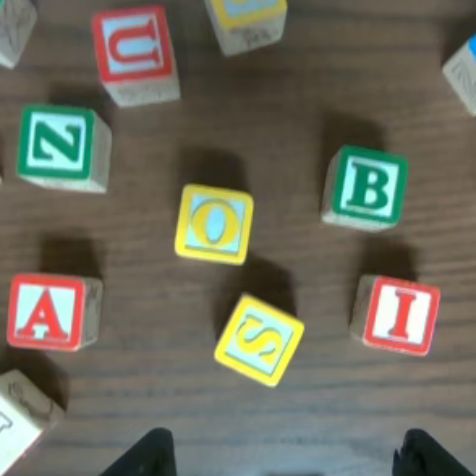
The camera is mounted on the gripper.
In a swap of the yellow cube at 258,344 and the wooden cube at 10,413, is the yellow cube at 258,344's trip across the image toward the left or right?
A. left
B. right
A
If a hand at the photo's centre retreats from the wooden cube at 10,413, does it go left or right?
A. left
B. right
B
